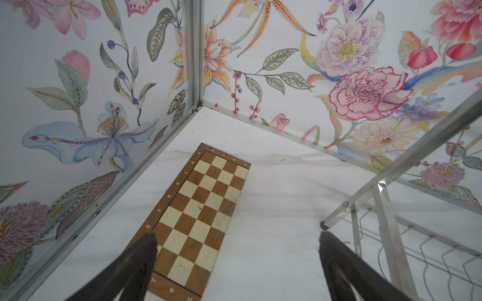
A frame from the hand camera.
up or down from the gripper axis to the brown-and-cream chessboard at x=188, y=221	down
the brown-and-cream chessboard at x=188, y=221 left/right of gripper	left
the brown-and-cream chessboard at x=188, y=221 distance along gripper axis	0.13 metres
